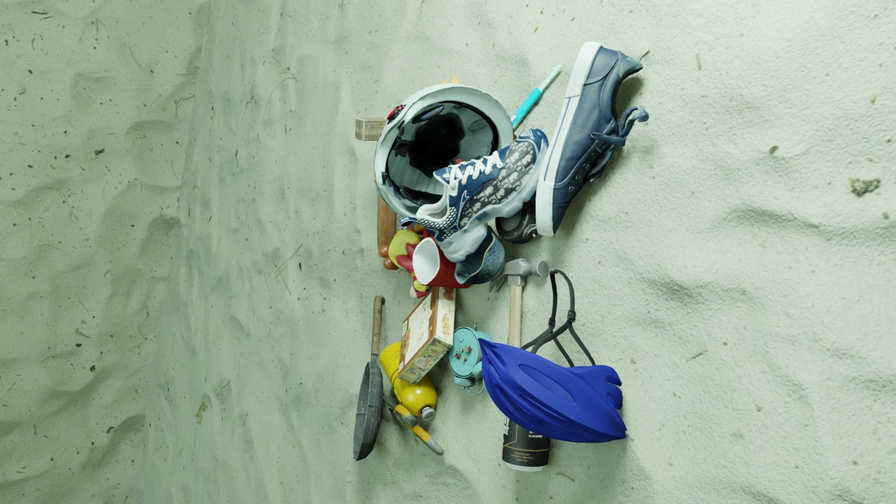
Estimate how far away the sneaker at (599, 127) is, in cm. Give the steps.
Opposite edges: (611, 49), (551, 236)
True size across the line of sight ≈ 29.1 cm
Size in the image = √((611 - 551)² + (236 - 49)²) = 196 px
Focal length ≈ 640 px
Depth = focal length · true size / size in the image = 640 · 29.1 / 196 = 95.0 cm
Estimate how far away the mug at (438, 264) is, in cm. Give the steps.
Opposite edges: (423, 238), (467, 287)
True size across the line of sight ≈ 12.2 cm
Size in the image = √((467 - 423)² + (287 - 238)²) = 66 px
Depth = focal length · true size / size in the image = 640 · 12.2 / 66 = 118.3 cm
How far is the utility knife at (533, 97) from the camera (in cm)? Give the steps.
Opposite edges: (558, 64), (511, 125)
True size across the line of sight ≈ 13.3 cm
Size in the image = √((558 - 511)² + (125 - 64)²) = 77 px
Depth = focal length · true size / size in the image = 640 · 13.3 / 77 = 110.5 cm
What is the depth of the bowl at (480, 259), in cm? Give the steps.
Opposite edges: (499, 238), (460, 283)
True size across the line of sight ≈ 10.3 cm
Size in the image = √((499 - 460)² + (283 - 238)²) = 60 px
Depth = focal length · true size / size in the image = 640 · 10.3 / 60 = 109.9 cm
